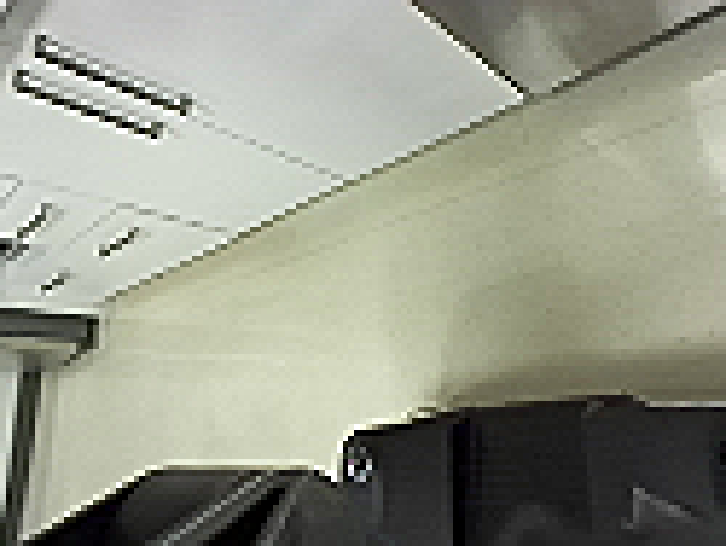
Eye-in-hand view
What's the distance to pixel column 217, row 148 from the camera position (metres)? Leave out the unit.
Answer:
1.099
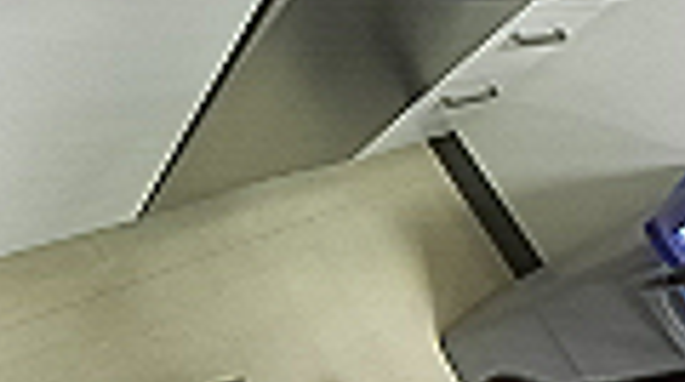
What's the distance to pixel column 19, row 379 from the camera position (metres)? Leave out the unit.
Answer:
0.860
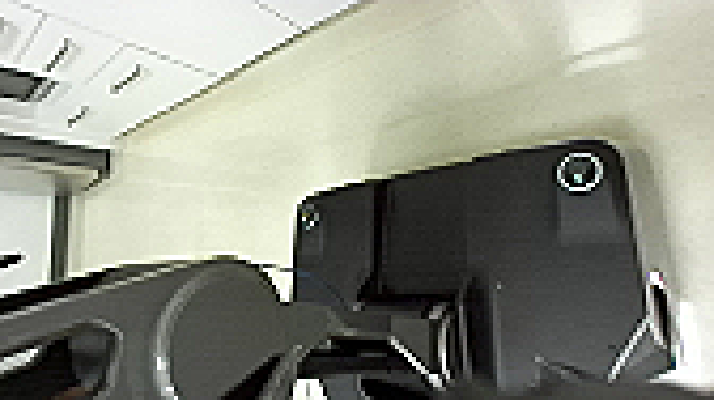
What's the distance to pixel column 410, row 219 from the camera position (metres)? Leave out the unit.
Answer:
0.751
